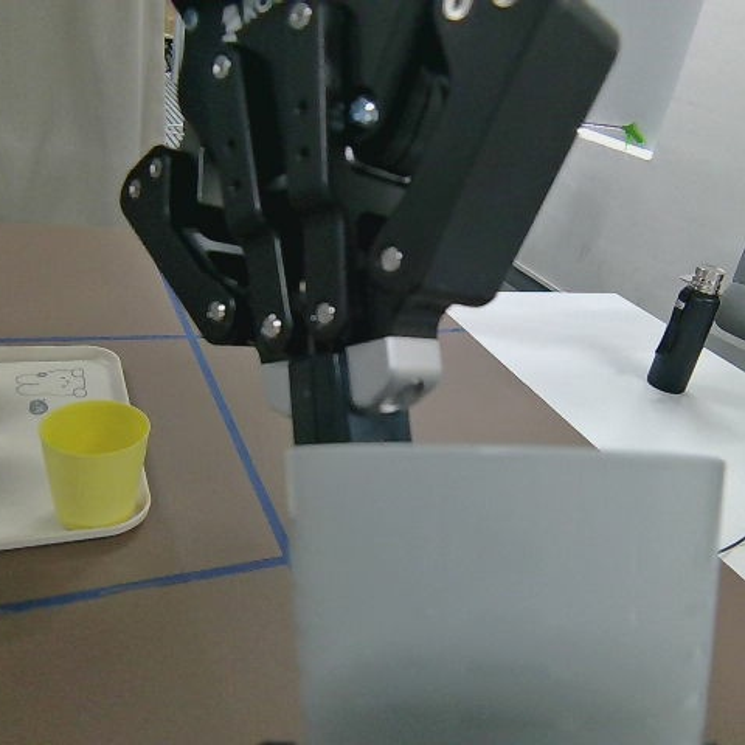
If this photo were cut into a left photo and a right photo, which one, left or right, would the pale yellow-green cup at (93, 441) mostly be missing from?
Right.
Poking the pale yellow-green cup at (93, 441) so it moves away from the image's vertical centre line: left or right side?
Right.
